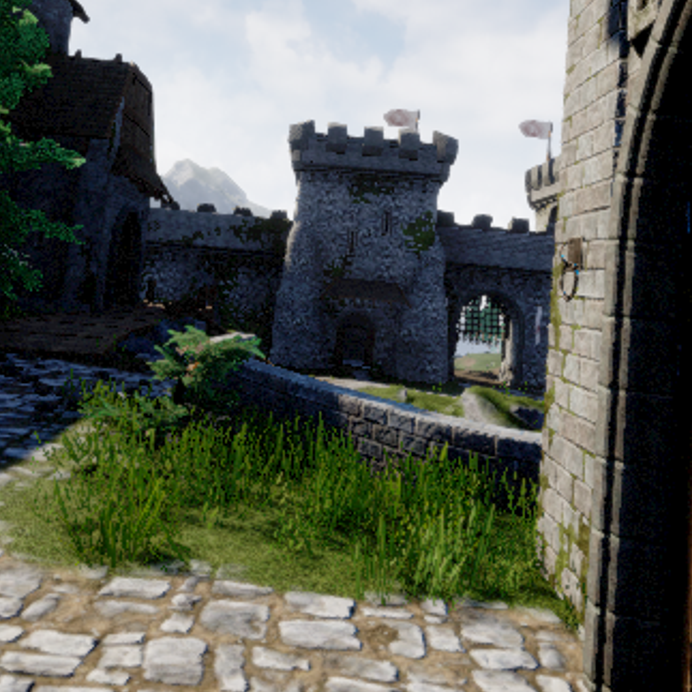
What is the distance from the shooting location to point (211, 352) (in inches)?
318

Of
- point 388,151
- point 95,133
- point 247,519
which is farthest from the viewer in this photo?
point 388,151

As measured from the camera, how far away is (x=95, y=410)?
24.6 feet

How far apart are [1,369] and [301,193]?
39.0 m

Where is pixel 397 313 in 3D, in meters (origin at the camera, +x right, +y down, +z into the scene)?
(3.46, -2.62, 48.77)

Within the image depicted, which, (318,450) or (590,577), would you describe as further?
(318,450)

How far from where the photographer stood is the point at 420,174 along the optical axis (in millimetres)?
47392

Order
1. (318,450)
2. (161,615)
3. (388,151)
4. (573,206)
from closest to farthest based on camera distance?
(161,615) → (573,206) → (318,450) → (388,151)

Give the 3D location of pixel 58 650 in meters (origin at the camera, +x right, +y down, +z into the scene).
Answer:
(-1.44, 1.46, 3.63)

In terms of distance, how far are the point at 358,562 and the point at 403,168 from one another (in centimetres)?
4504

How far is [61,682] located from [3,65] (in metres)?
13.2

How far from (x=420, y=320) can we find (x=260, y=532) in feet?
144

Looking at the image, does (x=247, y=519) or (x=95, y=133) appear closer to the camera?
(x=247, y=519)

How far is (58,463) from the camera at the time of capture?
634 cm

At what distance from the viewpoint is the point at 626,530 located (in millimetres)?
3714

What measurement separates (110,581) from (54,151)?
11.6m

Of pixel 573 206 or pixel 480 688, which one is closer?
pixel 480 688

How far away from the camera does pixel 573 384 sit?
15.6ft

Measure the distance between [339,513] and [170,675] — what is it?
235cm

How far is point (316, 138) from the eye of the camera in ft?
153

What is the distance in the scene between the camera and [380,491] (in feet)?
20.2

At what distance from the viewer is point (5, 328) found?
15.2m

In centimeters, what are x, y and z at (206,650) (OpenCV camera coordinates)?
(-72, 148, 375)
